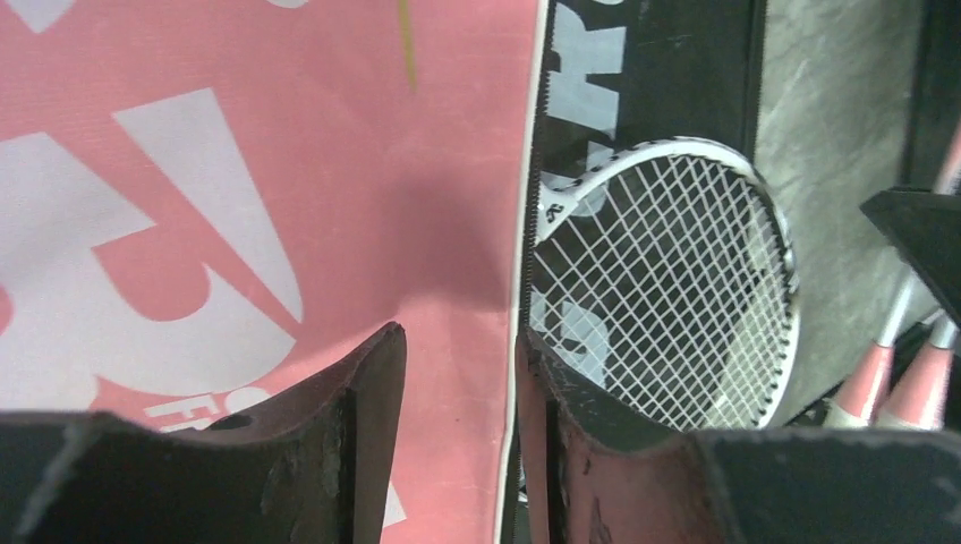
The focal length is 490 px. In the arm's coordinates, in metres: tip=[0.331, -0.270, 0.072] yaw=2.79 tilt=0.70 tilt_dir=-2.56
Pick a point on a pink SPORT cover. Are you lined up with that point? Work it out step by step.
Pink SPORT cover: pixel (262, 147)
Spot straight below the gripper: (438, 311)
Offset right in the picture ≈ -0.047 m
Offset up in the picture ≈ 0.055 m
Picture right, in the arm's axes = (cos(yaw), sin(yaw)) = (cos(2.79), sin(2.79)) = (-0.939, 0.344)
Picture up, in the arm's axes = (-sin(yaw), cos(yaw)) = (-0.344, -0.939)
Move = offset right × picture right + offset up × picture up = -0.047 × (-0.939, 0.344) + 0.055 × (-0.344, -0.939) = (0.025, -0.068) m
New position = tip + move = (0.331, -0.270) + (0.025, -0.068) = (0.356, -0.338) m
Length of the move = √(0.025² + (-0.068)²) = 0.072 m
Lined up (within 0.02 m)? 0.072 ≥ 0.02, so no
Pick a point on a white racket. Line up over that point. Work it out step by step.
White racket: pixel (665, 314)
Spot straight below the gripper: (438, 311)
Offset right in the picture ≈ 0.143 m
Offset up in the picture ≈ -0.040 m
Picture right, in the arm's axes = (cos(yaw), sin(yaw)) = (cos(2.79), sin(2.79)) = (-0.939, 0.344)
Picture up, in the arm's axes = (-sin(yaw), cos(yaw)) = (-0.344, -0.939)
Move = offset right × picture right + offset up × picture up = 0.143 × (-0.939, 0.344) + (-0.040) × (-0.344, -0.939) = (-0.121, 0.087) m
New position = tip + move = (0.331, -0.270) + (-0.121, 0.087) = (0.210, -0.183) m
Length of the move = √((-0.121)² + 0.087²) = 0.149 m
Lined up already (within 0.02 m)? 0.149 ≥ 0.02, so no
